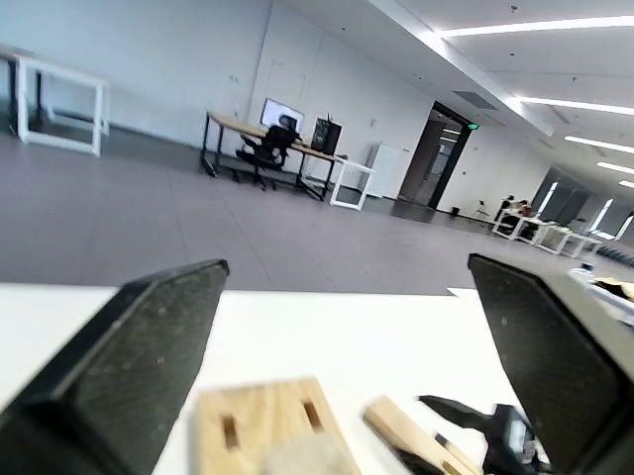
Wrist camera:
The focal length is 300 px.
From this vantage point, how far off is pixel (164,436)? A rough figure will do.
6 cm
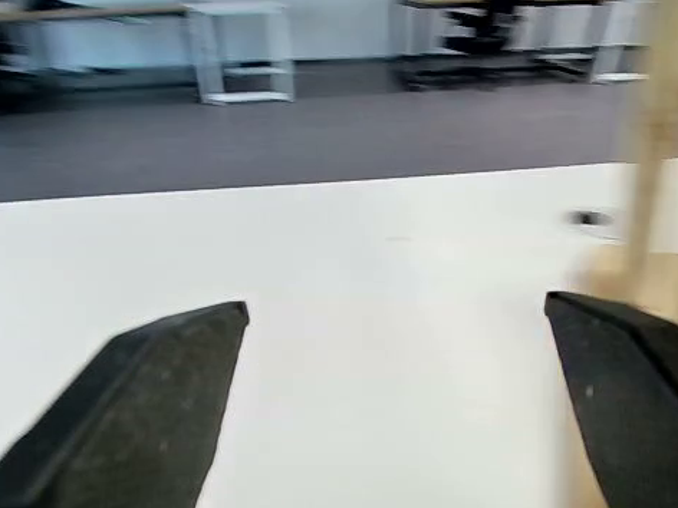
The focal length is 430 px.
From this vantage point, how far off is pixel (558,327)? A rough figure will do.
9 cm
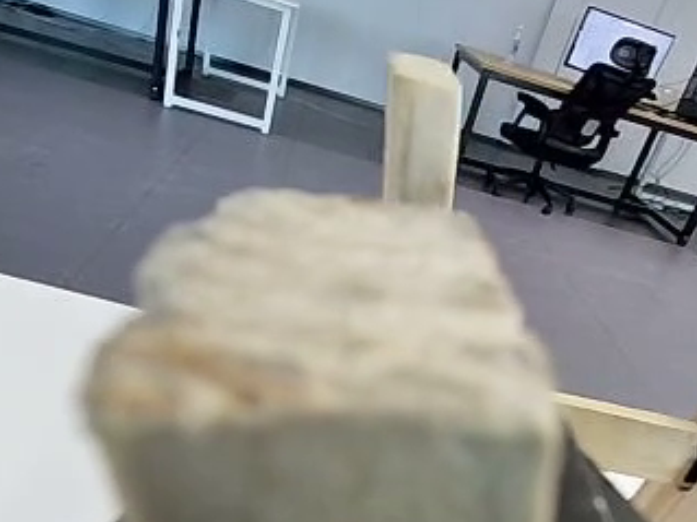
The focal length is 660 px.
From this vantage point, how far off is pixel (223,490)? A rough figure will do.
5 cm
